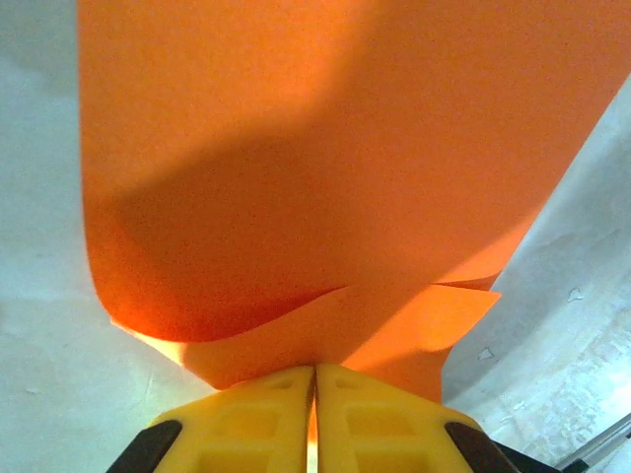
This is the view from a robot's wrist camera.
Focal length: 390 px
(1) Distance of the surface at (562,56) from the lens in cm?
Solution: 8.1
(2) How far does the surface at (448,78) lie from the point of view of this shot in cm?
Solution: 6.8
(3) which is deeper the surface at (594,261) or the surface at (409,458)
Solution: surface at (594,261)
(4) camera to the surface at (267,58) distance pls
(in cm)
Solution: 5.1
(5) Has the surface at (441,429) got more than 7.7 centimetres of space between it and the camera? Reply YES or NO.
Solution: NO
